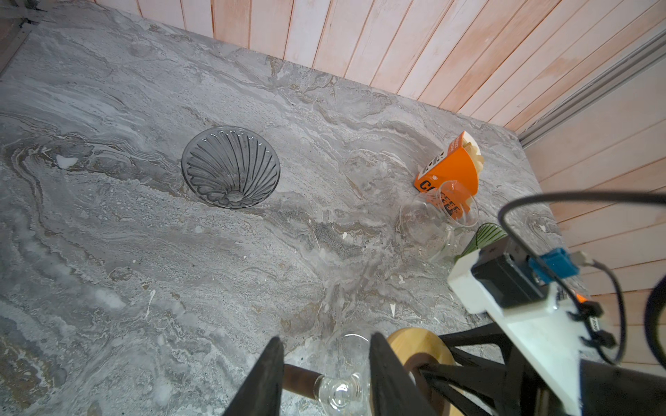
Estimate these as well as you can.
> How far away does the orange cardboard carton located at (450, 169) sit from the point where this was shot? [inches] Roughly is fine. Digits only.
17
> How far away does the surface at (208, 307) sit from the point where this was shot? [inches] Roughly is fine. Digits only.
11
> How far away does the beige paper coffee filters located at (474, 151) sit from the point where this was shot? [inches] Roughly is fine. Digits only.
17
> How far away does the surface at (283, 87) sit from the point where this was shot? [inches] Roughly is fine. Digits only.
19
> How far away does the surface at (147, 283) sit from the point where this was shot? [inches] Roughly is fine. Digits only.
11
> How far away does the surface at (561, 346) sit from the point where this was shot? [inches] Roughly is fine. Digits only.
5
